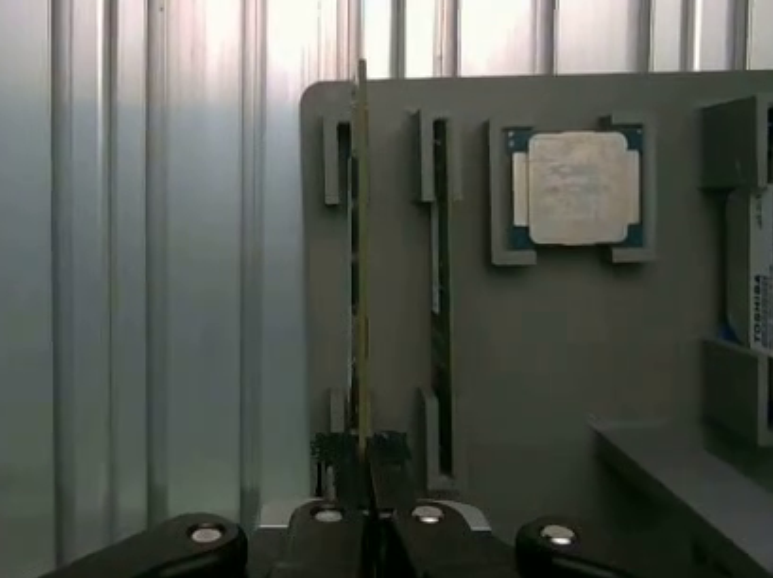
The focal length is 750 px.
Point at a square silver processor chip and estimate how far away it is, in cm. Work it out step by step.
Position in the image: (577, 193)
Endpoints: (515, 188), (639, 188)
Size in the image = 639 - 515 = 124 px
Physical size ≈ 4.8 cm
Distance = focal length · physical size / size in the image = 750 · 4.8 / 124 = 29.0 cm
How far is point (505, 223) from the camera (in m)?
0.29
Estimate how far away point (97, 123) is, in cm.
30.8
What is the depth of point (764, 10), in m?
0.30
